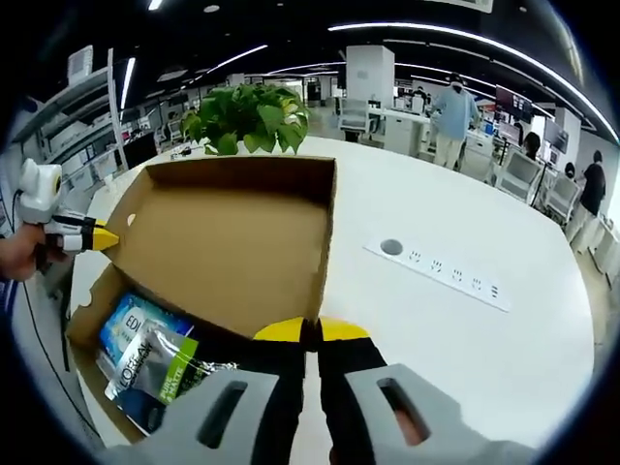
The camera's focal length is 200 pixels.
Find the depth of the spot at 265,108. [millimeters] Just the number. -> 400
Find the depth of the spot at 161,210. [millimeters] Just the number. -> 231
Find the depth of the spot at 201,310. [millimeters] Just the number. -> 155
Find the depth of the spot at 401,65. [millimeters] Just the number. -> 4032
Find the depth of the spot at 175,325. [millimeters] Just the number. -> 163
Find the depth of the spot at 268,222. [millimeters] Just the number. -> 198
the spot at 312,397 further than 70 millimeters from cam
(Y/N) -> Y
